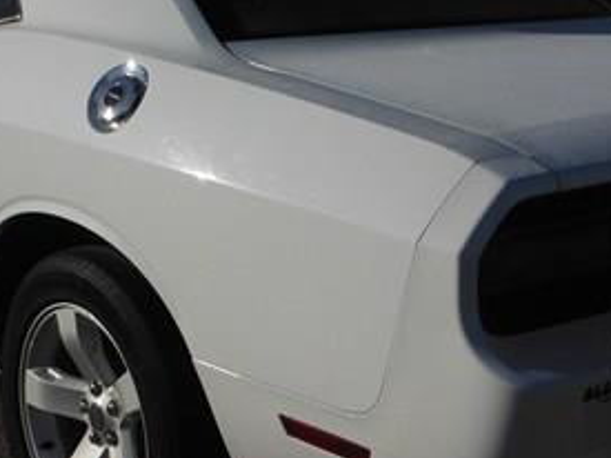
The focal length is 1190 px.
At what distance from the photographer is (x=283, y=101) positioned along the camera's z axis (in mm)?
2210

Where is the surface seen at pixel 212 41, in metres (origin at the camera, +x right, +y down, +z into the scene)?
(-0.20, -0.40, 2.52)

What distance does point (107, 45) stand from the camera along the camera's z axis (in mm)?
2600

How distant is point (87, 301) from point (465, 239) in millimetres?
925

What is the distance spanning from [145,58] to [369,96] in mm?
541

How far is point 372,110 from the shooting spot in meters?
2.14

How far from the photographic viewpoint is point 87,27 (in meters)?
2.71

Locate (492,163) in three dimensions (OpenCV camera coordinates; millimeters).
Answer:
(302, -106, 1915)

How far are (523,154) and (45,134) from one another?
109 centimetres

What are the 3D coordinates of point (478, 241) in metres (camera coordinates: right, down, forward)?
(0.27, 0.02, 1.85)

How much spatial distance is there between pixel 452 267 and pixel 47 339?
1.13m

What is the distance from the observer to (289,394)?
210cm

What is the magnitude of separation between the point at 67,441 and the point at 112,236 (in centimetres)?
60

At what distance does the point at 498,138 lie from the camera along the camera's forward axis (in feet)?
6.61

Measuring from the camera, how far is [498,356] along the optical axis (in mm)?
1884

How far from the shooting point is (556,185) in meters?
1.92

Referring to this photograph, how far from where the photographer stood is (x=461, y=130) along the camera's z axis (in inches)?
80.4
